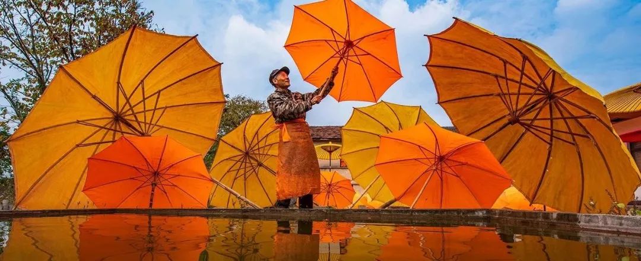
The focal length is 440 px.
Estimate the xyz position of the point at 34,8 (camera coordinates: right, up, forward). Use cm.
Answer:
(-976, 418, 1495)

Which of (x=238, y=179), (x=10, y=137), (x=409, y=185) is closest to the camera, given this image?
(x=10, y=137)

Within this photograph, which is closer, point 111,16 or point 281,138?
point 281,138

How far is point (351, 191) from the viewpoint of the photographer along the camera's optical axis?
54.1ft

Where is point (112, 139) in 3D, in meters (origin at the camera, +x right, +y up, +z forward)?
(-3.44, -0.15, 7.25)

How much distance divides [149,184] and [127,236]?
4862 millimetres

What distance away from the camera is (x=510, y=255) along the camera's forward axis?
2.28 metres

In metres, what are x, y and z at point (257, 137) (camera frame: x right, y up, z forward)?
(-1.53, -0.17, 10.62)

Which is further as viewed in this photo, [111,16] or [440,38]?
[111,16]

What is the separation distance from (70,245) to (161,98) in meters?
5.29

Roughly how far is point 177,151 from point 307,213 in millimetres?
3237

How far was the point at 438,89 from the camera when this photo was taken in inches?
274

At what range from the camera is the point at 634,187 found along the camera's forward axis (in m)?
5.21

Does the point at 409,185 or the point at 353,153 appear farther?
the point at 353,153

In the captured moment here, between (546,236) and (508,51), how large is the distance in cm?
293

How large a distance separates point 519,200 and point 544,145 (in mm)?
4885

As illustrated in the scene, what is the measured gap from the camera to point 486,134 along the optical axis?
689 centimetres

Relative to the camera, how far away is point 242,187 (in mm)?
11109

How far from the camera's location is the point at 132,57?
6.86m

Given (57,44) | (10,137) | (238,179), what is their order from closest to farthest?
(10,137) < (238,179) < (57,44)

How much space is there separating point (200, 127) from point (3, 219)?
3.57 m

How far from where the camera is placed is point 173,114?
7961 mm

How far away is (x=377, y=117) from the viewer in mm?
11609
